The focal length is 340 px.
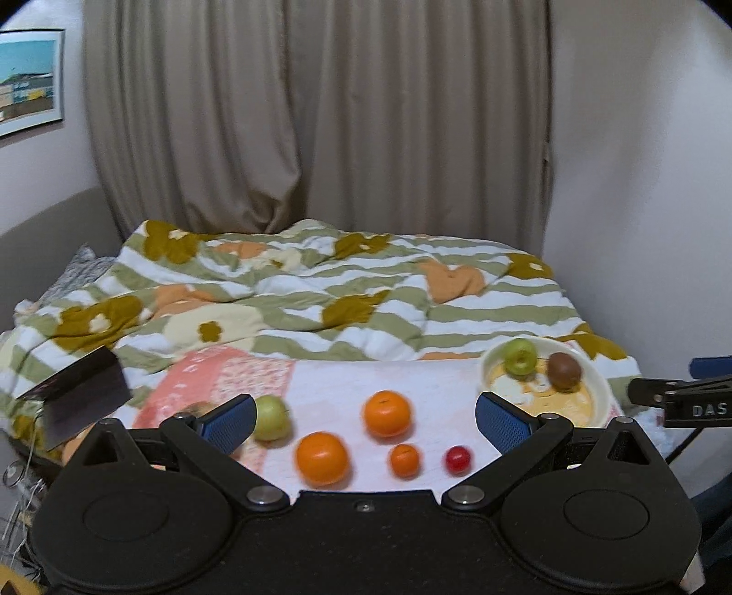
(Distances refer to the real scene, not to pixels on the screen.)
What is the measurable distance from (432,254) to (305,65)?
3.151 feet

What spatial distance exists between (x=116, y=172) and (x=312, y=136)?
100.0 cm

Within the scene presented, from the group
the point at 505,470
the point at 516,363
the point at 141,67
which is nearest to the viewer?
the point at 505,470

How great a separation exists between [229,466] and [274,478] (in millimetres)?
305

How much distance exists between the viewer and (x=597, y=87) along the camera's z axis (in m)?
0.76

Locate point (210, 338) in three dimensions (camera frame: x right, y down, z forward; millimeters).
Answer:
(-400, 49, 817)

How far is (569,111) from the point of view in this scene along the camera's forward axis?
0.97 metres

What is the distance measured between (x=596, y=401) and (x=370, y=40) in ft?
4.67

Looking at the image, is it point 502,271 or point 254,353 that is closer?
point 254,353

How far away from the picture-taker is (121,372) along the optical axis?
73.3 cm

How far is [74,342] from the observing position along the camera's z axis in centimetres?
73.1

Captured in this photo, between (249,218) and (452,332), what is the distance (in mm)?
1047

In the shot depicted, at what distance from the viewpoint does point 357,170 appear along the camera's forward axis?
1411mm

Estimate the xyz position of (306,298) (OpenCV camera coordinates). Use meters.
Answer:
(-0.171, -0.059, 0.968)

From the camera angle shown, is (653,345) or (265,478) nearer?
(265,478)

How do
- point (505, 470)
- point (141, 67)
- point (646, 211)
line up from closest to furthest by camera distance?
1. point (505, 470)
2. point (646, 211)
3. point (141, 67)

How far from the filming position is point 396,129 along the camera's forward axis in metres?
1.29

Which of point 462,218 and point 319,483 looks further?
point 462,218

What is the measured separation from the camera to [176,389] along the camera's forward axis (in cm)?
42.8

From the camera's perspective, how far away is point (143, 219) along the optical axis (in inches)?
55.30

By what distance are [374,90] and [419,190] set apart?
487 mm

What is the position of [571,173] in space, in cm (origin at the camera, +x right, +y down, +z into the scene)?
(79.9, -56.8, 107.3)

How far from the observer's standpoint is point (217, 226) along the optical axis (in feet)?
4.61
